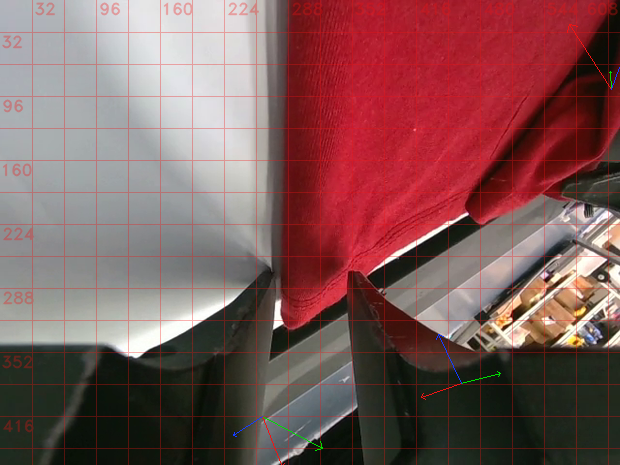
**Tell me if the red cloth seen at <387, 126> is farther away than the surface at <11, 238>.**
Yep.

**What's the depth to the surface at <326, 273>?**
Approximately 0.147 metres.

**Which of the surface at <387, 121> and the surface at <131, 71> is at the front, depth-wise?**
The surface at <131, 71>.

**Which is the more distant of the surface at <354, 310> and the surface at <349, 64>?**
The surface at <354, 310>.

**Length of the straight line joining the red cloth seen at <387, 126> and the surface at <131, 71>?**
Approximately 0.073 metres.

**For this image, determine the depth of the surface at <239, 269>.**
Approximately 0.133 metres.

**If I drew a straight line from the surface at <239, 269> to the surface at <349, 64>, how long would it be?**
Approximately 0.079 metres.

